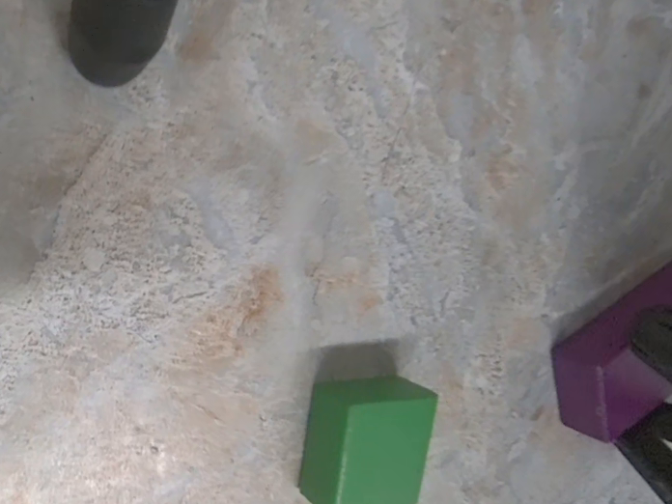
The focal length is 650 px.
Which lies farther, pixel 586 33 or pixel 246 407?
pixel 586 33

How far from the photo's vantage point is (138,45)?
112 millimetres

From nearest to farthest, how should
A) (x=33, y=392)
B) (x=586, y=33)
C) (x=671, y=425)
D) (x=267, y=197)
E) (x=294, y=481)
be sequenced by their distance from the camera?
(x=33, y=392) < (x=267, y=197) < (x=294, y=481) < (x=586, y=33) < (x=671, y=425)

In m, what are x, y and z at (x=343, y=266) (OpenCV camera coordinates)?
(0.000, 0.004, 0.178)

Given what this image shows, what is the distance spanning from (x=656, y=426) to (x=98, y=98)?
199 millimetres

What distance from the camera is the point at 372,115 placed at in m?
0.174

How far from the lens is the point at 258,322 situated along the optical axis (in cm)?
16.5

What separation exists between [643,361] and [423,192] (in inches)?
3.58

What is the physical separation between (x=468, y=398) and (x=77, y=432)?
123 mm

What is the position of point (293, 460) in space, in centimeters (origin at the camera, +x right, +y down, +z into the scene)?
(-1.2, 5.3, 18.2)

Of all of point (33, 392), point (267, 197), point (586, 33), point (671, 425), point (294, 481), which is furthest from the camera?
point (671, 425)

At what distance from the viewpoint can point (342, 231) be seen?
0.176m

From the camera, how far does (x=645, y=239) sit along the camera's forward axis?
0.825ft

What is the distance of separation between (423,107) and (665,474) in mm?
131

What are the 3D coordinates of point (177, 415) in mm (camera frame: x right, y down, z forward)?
(-37, 38, 155)

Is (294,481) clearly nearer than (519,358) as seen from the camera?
Yes

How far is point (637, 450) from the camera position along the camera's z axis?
0.243 metres

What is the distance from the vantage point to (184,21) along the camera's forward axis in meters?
0.137

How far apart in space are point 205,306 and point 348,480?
5.7 cm

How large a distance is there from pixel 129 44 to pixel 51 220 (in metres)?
0.038

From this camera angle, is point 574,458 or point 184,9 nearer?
point 184,9

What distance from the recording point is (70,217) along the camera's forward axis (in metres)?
0.128

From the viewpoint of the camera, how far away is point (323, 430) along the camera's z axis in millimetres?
177
